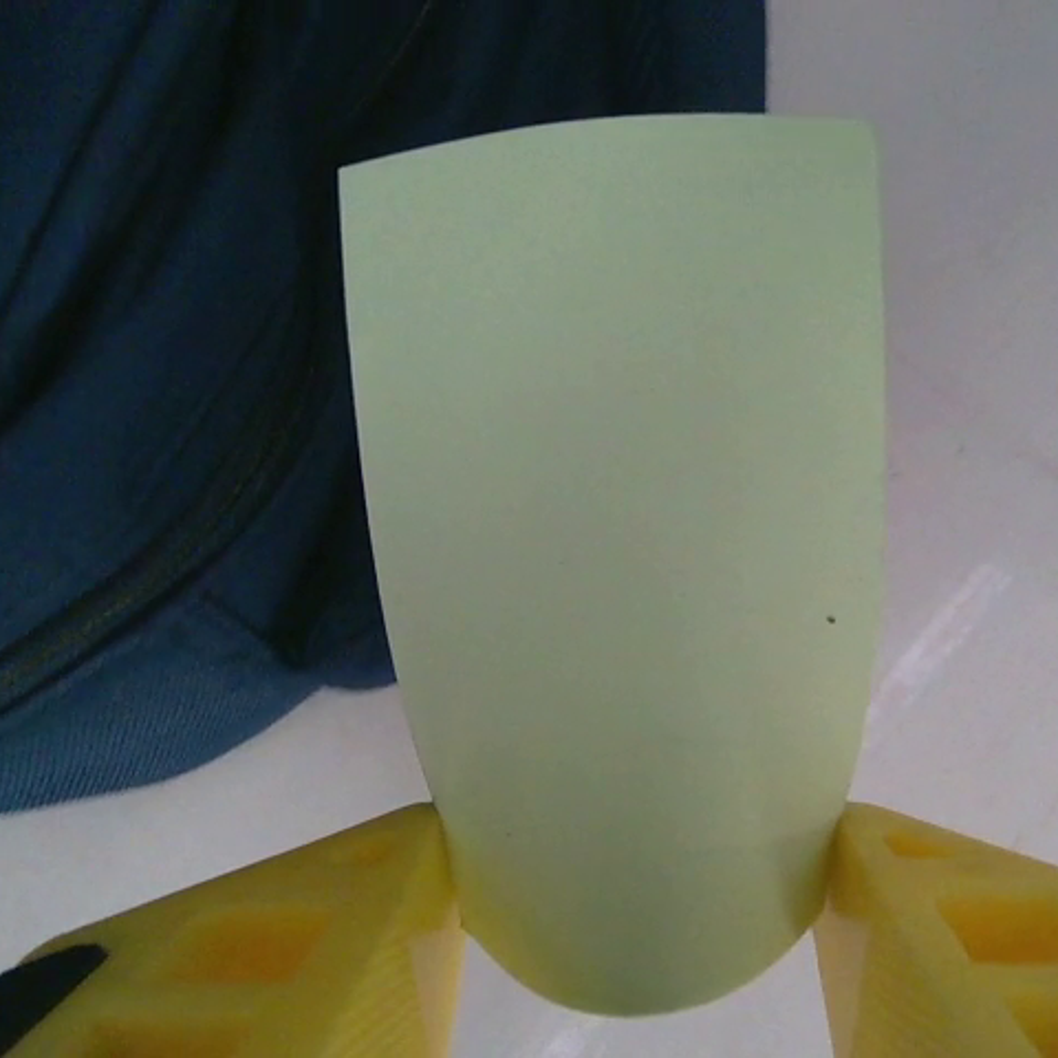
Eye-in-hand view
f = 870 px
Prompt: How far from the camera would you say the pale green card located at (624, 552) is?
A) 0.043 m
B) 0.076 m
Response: B) 0.076 m

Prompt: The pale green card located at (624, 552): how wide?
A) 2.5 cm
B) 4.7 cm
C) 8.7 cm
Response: B) 4.7 cm

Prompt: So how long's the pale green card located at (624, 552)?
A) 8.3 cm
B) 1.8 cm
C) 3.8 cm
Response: A) 8.3 cm

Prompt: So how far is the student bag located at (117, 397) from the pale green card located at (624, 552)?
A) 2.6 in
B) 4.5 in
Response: A) 2.6 in

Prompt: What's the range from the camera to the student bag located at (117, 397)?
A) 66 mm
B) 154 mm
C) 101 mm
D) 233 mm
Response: C) 101 mm

